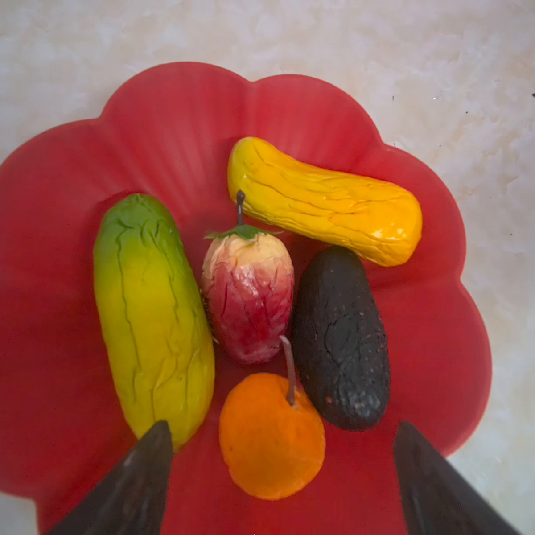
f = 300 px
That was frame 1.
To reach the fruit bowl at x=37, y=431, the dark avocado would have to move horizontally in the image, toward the left.
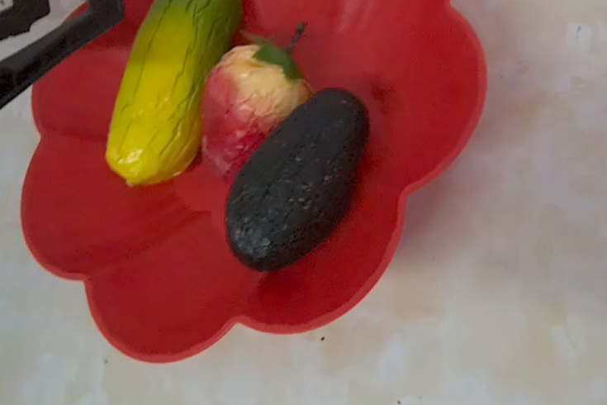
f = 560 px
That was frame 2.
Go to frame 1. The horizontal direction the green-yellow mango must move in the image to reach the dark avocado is right.
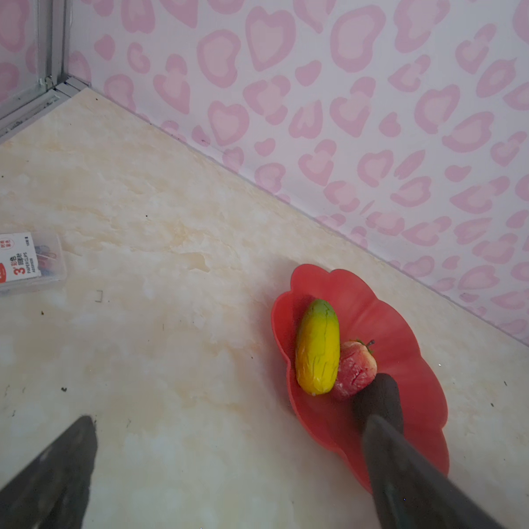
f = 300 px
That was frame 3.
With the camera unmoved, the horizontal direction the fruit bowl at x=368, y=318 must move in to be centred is left.
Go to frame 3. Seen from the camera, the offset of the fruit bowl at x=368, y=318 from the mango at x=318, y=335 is 4.0 inches right, 0.1 inches up and 3.7 inches forward.
